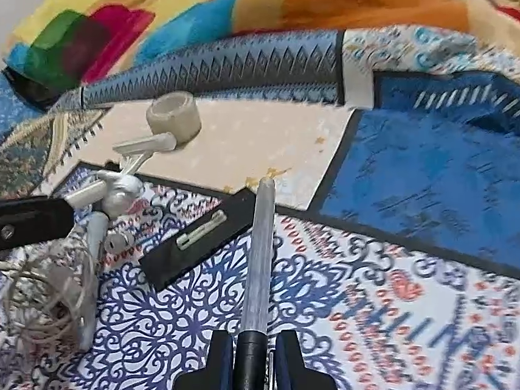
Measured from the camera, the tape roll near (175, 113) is 0.233 meters away.
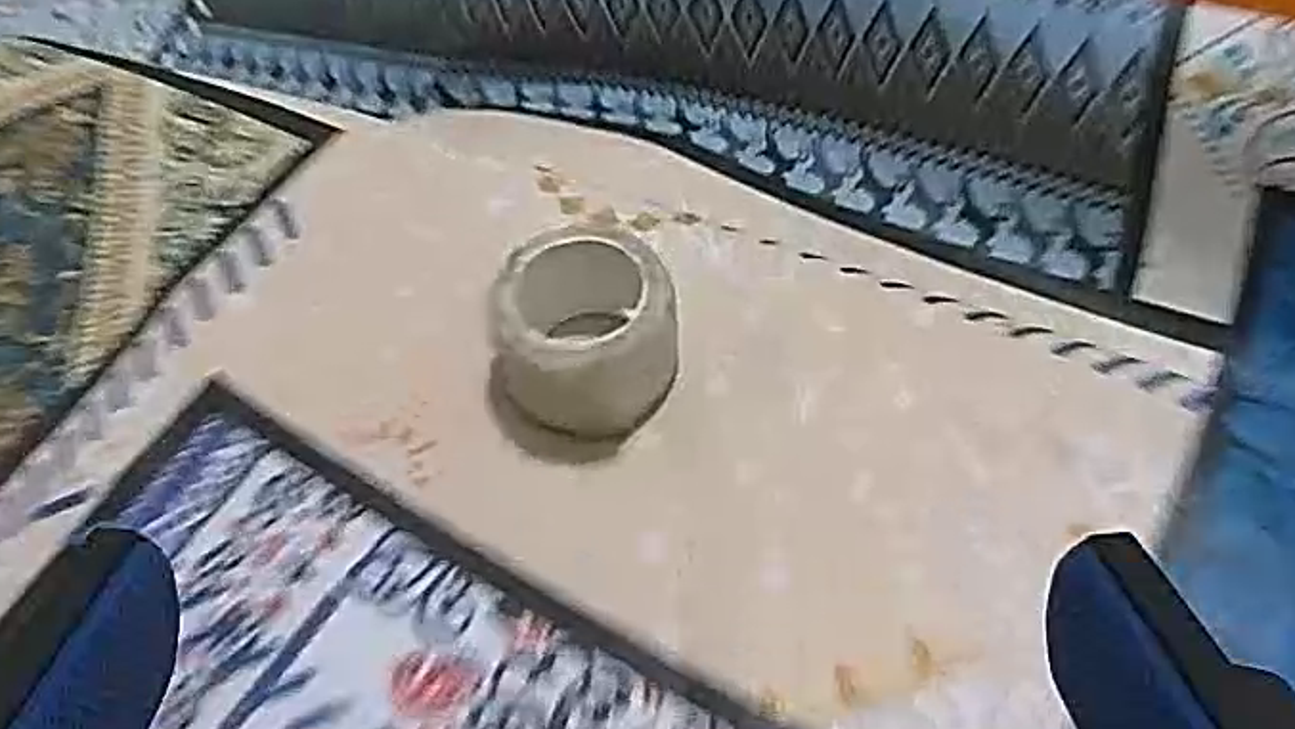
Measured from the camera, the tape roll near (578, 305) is 0.237 meters away.
